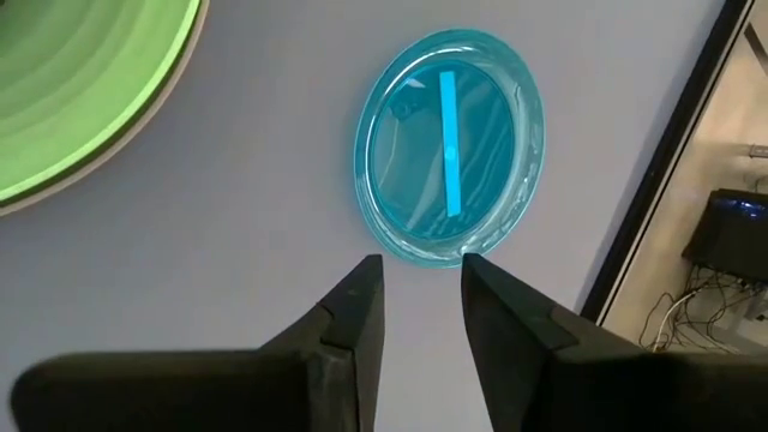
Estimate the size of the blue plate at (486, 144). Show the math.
True span ~ 15.7 cm
Edges: (449, 30), (449, 265)
Span in the image = 265 - 30 = 235 px
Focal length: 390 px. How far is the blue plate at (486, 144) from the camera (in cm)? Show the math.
Depth = focal length * true span / span in the image = 390 * 15.7 / 235 = 26.1 cm
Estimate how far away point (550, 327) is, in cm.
6.6
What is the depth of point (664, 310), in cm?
230.4
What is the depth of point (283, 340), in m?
0.062
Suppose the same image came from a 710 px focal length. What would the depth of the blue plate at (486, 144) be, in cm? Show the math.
Depth = focal length * true span / span in the image = 710 * 15.7 / 235 = 47.4 cm
